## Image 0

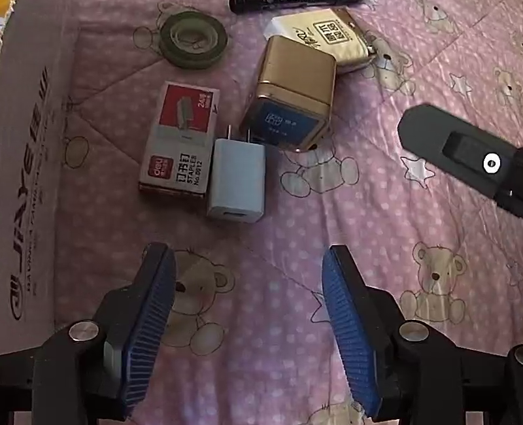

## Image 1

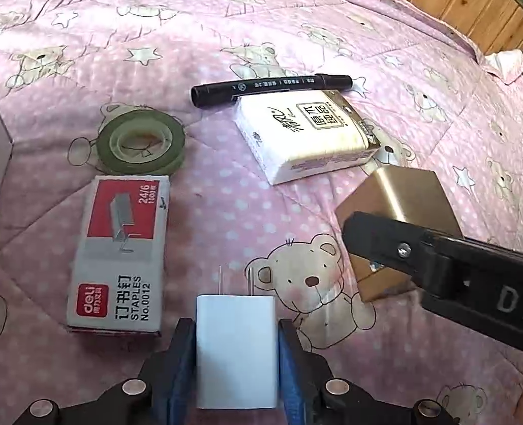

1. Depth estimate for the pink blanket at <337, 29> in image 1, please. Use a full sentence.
From the lens, the pink blanket at <337, 29> in image 1 is about 32.5 cm away.
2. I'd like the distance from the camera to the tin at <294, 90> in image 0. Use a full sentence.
In camera coordinates, the tin at <294, 90> in image 0 has a depth of 22.2 cm.
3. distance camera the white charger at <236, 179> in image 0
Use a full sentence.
The range from the camera to the white charger at <236, 179> in image 0 is 22.3 cm.
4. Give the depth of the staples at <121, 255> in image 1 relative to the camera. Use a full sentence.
The depth of the staples at <121, 255> in image 1 is 11.3 cm.
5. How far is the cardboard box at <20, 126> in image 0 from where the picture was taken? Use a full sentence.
In camera coordinates, the cardboard box at <20, 126> in image 0 has a depth of 12.4 cm.
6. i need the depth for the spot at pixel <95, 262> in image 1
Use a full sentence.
Measured from the camera, the spot at pixel <95, 262> in image 1 is 10.9 cm away.
